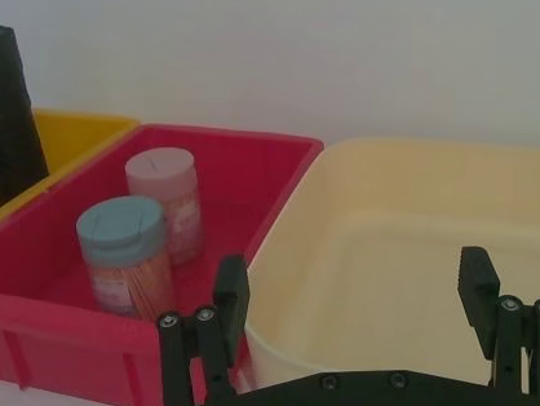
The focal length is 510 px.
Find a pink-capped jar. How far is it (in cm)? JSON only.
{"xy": [162, 173], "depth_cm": 36.7}
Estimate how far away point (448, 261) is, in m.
0.41
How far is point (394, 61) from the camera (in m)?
0.52
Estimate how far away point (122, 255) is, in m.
0.30
